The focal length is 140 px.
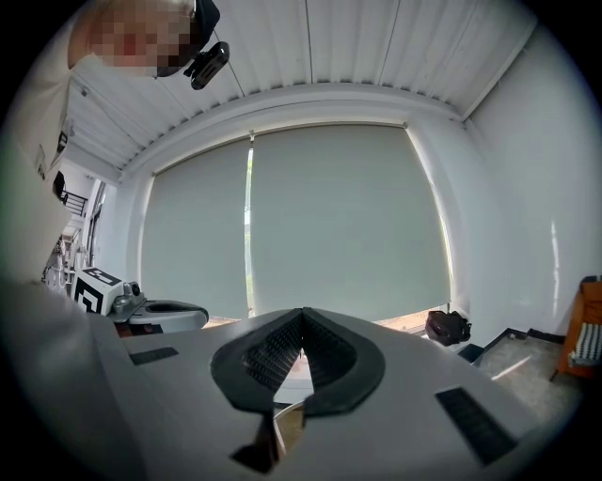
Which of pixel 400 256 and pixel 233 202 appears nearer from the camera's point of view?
pixel 400 256

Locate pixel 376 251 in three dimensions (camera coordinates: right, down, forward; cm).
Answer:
(59.4, 9.5, 105.9)

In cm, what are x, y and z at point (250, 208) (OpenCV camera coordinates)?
(-46.3, -28.3, 122.2)

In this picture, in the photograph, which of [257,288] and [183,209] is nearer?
[257,288]

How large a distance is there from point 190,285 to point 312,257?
1240mm

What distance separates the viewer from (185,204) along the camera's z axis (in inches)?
52.25

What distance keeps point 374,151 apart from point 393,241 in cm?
91.1

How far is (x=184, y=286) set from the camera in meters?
1.178

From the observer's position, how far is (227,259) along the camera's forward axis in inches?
46.03

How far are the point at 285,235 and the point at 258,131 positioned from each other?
1252mm

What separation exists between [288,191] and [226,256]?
2.617ft

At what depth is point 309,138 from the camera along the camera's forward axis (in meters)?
1.286

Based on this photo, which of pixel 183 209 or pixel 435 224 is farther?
pixel 183 209

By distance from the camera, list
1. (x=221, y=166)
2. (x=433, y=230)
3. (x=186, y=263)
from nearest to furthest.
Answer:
(x=433, y=230)
(x=186, y=263)
(x=221, y=166)

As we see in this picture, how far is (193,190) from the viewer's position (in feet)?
4.414

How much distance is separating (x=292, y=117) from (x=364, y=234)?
1387 mm

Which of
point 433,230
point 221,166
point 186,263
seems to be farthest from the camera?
point 221,166

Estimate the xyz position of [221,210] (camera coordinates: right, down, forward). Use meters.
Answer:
(-0.778, -0.276, 1.252)

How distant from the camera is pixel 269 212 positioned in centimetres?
119.5

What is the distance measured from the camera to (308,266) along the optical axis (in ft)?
3.587

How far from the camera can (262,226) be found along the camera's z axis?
1.181m

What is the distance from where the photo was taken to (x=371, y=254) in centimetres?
106.0

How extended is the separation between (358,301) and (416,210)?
94.7 cm
